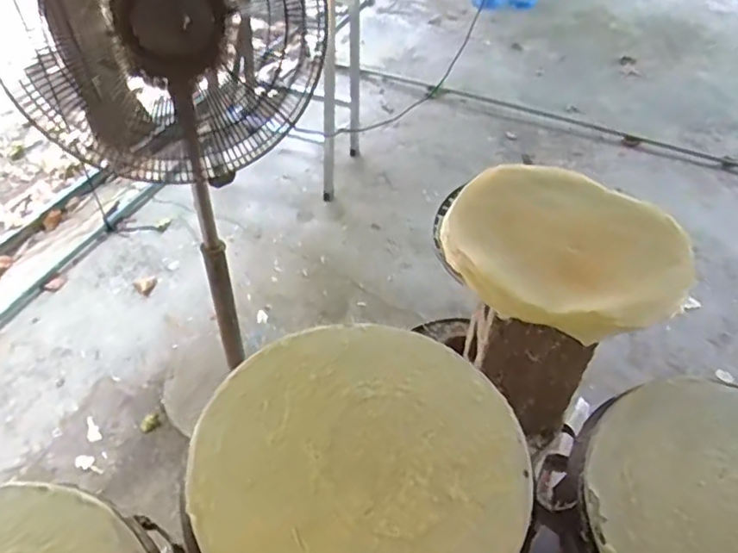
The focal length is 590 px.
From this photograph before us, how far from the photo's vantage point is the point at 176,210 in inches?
91.58

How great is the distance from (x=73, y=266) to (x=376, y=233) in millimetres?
1100

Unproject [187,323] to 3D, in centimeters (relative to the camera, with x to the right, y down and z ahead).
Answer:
(-58.3, 15.1, 188.7)

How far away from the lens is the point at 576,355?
99.2cm

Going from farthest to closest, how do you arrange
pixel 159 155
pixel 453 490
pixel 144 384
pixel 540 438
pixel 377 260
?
pixel 159 155, pixel 377 260, pixel 144 384, pixel 540 438, pixel 453 490

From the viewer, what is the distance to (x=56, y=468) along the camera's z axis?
1.533m

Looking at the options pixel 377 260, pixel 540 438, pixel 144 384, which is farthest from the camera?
pixel 377 260

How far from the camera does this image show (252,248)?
2.220 m

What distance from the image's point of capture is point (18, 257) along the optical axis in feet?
6.940

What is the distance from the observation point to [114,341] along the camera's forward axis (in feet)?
5.958

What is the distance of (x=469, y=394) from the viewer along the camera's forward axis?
75.7 centimetres

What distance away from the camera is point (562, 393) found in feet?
3.509

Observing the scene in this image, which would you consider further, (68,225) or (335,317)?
(68,225)

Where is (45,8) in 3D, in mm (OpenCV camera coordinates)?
(-1185, -983, 2152)

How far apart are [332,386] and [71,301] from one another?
1488mm

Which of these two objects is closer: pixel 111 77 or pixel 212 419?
pixel 212 419

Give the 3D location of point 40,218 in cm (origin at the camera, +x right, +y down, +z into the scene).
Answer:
(-128.9, -22.8, 230.2)

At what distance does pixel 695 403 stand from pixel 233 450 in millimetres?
578

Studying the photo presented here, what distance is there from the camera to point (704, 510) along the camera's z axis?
65.9cm

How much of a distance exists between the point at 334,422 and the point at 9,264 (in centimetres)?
187.2

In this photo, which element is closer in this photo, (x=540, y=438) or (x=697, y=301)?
(x=540, y=438)

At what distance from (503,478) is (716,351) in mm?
1711

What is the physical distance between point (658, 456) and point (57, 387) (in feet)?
5.258
